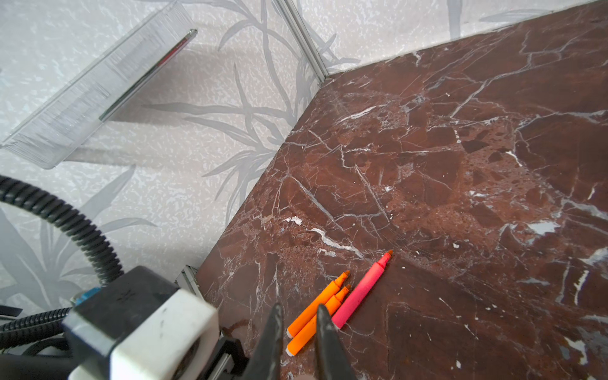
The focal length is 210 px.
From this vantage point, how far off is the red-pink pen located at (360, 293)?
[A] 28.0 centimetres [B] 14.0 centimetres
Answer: A
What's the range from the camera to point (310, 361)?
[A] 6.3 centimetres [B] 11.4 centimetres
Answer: A
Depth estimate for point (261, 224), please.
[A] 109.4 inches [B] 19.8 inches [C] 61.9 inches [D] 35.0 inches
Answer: B
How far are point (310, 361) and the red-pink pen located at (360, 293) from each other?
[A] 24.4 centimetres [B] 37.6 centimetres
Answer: A
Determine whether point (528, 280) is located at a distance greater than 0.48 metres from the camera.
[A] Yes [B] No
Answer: B
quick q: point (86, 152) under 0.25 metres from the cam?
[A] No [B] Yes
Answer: A
